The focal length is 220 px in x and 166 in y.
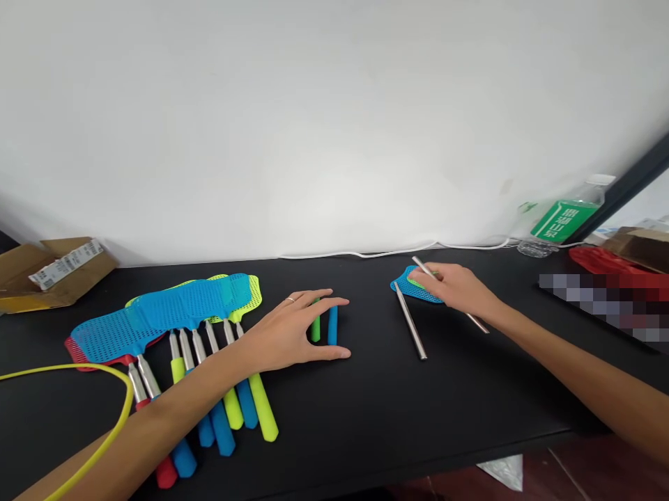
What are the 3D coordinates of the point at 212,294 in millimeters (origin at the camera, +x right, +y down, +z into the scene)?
(-199, 96, 376)

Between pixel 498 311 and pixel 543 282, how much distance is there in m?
0.231

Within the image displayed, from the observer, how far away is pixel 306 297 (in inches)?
12.60

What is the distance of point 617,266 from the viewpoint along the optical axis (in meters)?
0.403

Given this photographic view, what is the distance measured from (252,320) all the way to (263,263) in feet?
0.619

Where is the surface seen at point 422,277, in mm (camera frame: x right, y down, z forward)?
(134, 54, 329)

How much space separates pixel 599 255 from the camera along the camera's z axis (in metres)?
0.431

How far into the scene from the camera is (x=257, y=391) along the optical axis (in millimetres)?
242

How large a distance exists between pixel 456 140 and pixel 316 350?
1.756 ft

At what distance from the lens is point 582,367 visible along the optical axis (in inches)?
8.38

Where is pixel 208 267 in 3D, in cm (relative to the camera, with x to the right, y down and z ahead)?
(-26.9, 4.9, 49.3)

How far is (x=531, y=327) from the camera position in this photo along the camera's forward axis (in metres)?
0.245

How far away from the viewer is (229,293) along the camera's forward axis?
377 millimetres

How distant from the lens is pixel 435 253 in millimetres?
532

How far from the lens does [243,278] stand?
41.4 cm

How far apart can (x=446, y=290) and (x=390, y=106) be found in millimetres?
453
